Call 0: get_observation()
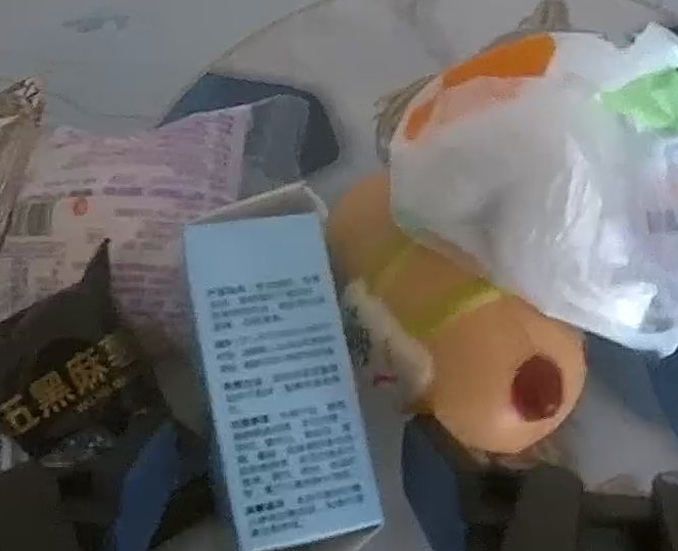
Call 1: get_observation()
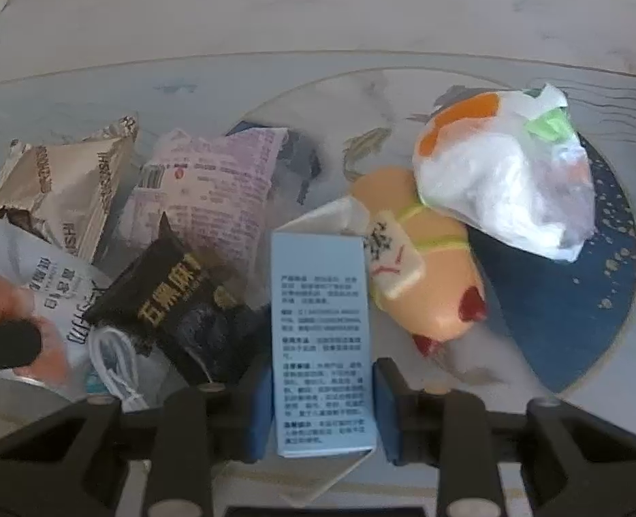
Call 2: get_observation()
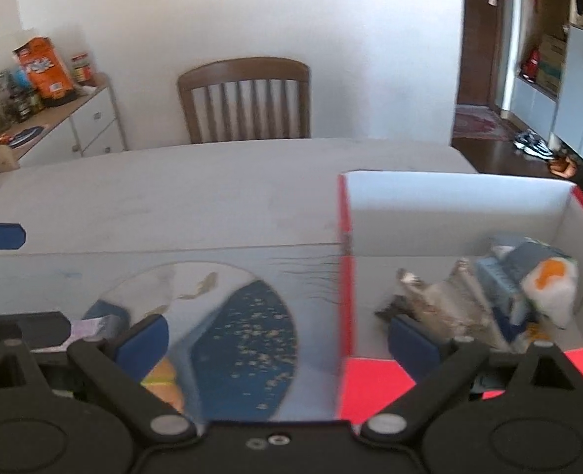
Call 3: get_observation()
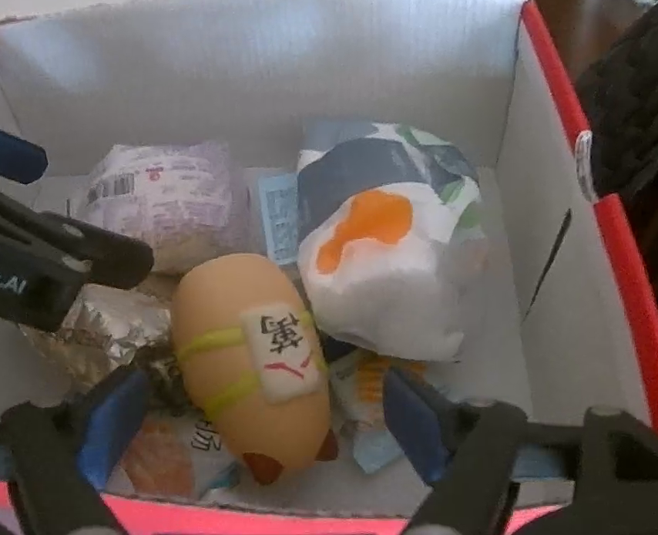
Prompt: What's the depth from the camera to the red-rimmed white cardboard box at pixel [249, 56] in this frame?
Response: roughly 25.9 centimeters

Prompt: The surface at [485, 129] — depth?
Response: roughly 28.6 centimeters

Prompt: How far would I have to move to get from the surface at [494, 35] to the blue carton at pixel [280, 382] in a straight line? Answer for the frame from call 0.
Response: roughly 19.2 centimeters

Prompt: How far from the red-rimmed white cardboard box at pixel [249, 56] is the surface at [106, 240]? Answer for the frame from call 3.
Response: roughly 13.5 centimeters

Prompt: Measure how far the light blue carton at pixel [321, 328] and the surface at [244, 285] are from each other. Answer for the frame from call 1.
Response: roughly 7.9 centimeters

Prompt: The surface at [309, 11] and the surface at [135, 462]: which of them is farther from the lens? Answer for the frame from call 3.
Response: the surface at [309, 11]

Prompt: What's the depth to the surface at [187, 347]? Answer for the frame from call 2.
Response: roughly 33.6 centimeters

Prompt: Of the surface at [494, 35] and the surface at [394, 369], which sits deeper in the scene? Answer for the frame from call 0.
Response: the surface at [494, 35]

